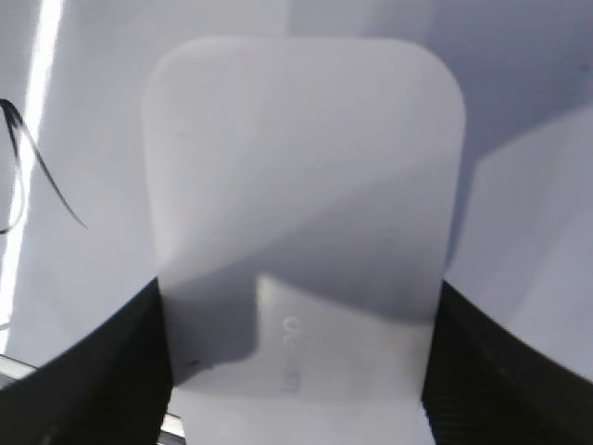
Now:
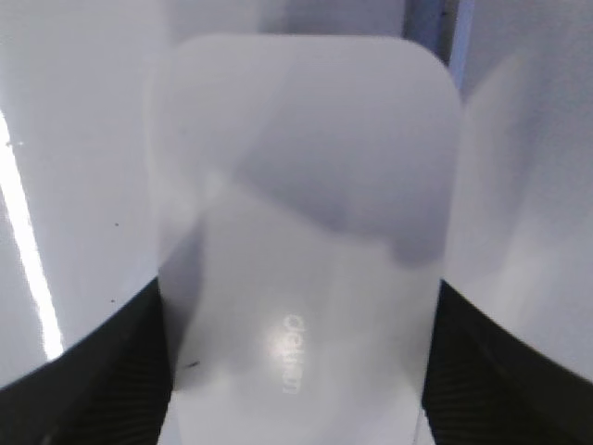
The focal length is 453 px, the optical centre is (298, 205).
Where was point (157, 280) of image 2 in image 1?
on the gripper
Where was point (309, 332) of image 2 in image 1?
moved
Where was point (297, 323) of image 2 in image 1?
moved
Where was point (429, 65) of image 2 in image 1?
moved
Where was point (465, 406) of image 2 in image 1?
on the gripper
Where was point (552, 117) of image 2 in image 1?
out of view
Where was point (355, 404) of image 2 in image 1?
out of view
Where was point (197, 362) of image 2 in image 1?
moved
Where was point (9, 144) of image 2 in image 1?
out of view
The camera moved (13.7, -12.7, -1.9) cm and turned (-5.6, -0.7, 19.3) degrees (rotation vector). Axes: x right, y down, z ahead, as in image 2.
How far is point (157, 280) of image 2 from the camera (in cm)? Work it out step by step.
In image 1: it moves with the camera, so can't triangulate
Depth by eye ≈ 10.8 cm
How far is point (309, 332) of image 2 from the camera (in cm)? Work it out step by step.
In image 1: it moved, so can't triangulate
Depth by eye ≈ 10.7 cm
